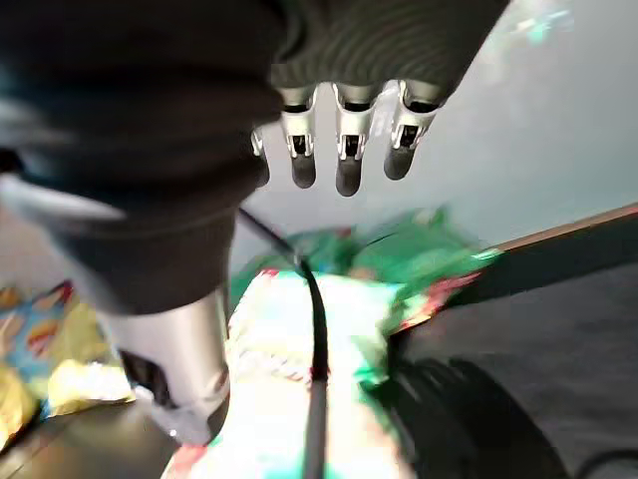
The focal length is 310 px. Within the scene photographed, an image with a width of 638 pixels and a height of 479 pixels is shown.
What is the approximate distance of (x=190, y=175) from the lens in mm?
51

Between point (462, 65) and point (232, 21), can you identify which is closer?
point (232, 21)

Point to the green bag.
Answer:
(299,339)

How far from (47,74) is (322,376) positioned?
96mm

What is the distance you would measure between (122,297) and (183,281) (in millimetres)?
11

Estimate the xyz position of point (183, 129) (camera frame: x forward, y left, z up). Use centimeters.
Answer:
(4.6, 1.8, 1.8)

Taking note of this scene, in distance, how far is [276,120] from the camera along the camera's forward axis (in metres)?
0.061

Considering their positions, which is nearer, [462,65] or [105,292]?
[105,292]

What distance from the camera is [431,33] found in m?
0.065

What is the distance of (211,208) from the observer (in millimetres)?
54

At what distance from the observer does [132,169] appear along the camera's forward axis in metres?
0.046

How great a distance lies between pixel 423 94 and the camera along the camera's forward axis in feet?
0.356

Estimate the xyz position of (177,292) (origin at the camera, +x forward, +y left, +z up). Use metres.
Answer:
(0.061, 0.024, -0.007)

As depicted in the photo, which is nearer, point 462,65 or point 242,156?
point 242,156

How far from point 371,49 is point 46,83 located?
0.191ft

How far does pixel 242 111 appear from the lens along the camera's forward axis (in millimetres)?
52

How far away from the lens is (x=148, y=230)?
0.050m
